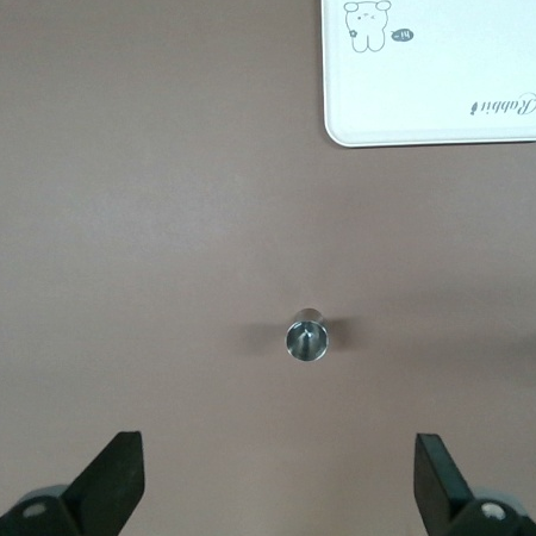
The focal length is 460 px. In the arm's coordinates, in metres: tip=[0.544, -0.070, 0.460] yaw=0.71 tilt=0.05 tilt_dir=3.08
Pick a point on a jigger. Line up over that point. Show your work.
Jigger: at (307, 340)
Spot straight below the gripper: (309, 323)
Offset right in the picture ~ -0.001 m
Offset up in the picture ~ -0.019 m
Picture right, in the arm's axes = (cos(yaw), sin(yaw)) = (cos(0.71), sin(0.71)) = (0.758, 0.652)
Picture up, in the arm's axes = (-sin(yaw), cos(yaw)) = (-0.652, 0.758)
Move = offset right * picture right + offset up * picture up = -0.001 * (0.758, 0.652) + (-0.019) * (-0.652, 0.758) = (0.012, -0.015) m
New position = tip + move = (0.544, -0.070) + (0.012, -0.015) = (0.556, -0.085) m
Length of the move = sqrt(0.012**2 + (-0.015)**2) = 0.019 m
Lined up already (within 0.02 m)? 0.019 < 0.02, so yes
